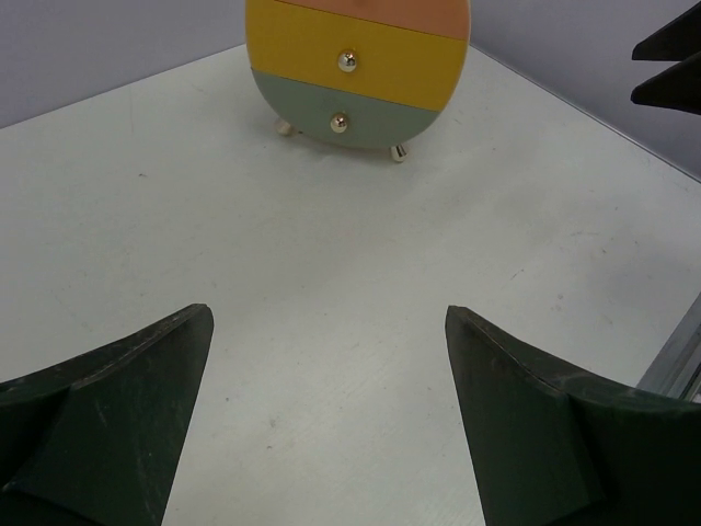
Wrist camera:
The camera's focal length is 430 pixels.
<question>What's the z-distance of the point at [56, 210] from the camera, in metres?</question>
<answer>about 0.464 metres</answer>
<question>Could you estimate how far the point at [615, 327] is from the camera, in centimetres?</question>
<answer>about 45.2 centimetres</answer>
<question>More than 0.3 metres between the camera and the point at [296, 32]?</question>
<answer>yes</answer>
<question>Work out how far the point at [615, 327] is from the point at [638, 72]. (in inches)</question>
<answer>about 16.9 inches</answer>
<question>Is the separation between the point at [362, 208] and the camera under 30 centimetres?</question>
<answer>no</answer>
